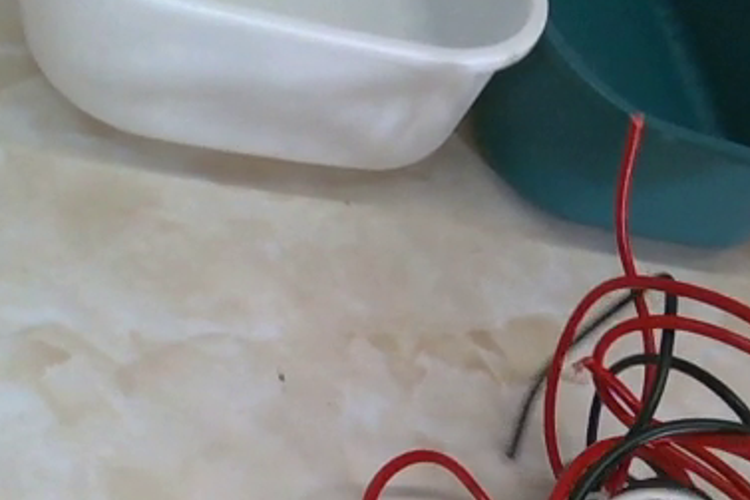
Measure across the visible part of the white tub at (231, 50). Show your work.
Physical span ≈ 14.9 cm
Edge pixels: (24, 17), (544, 17)
Span in the image = 544 − 24 = 520 px
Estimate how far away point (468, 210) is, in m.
0.291
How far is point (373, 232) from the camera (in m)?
0.266
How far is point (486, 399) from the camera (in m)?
0.251
